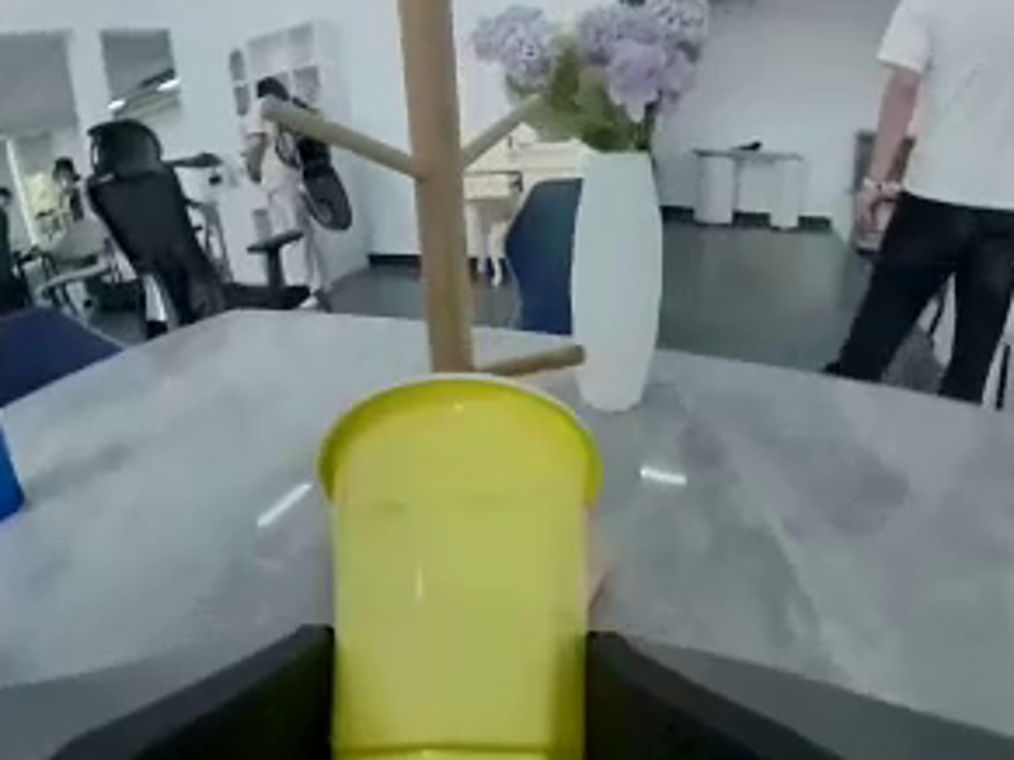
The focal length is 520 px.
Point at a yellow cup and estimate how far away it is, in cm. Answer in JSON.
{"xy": [458, 486], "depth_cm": 9.9}
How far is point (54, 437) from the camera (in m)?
0.467
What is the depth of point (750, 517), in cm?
31.0
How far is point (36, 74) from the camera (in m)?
3.396
